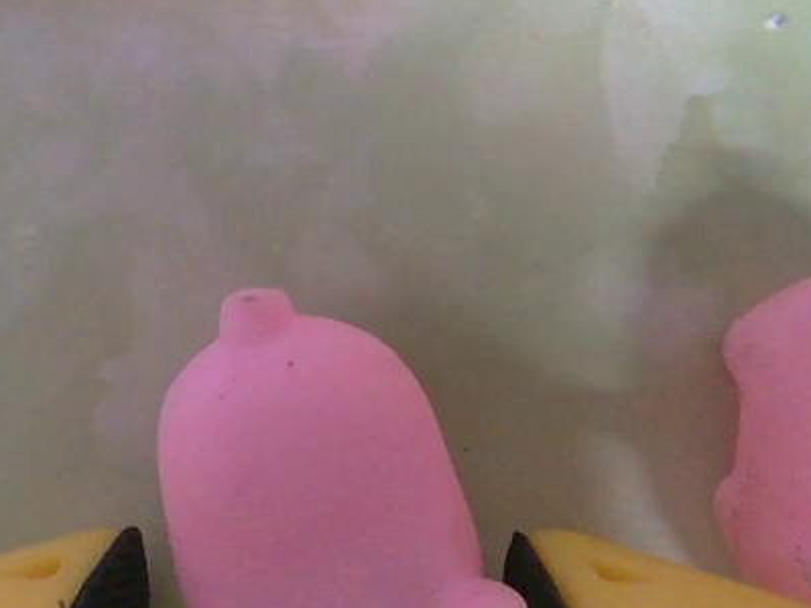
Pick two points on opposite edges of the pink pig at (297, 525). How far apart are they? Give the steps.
Real size ≈ 3.0 cm
Edge pixels: (167, 528), (472, 521)
Size in the image = sqrt((472 - 167)^2 + (528 - 521)^2) = 305 px
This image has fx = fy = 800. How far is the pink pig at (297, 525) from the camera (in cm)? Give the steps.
Depth = focal length * real size / size in the image = 800 * 3.0 / 305 = 7.9 cm
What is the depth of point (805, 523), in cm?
7.7
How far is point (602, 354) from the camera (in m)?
0.098
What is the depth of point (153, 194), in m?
0.099
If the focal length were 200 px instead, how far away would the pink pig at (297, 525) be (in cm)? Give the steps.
Depth = focal length * real size / size in the image = 200 * 3.0 / 305 = 2.0 cm
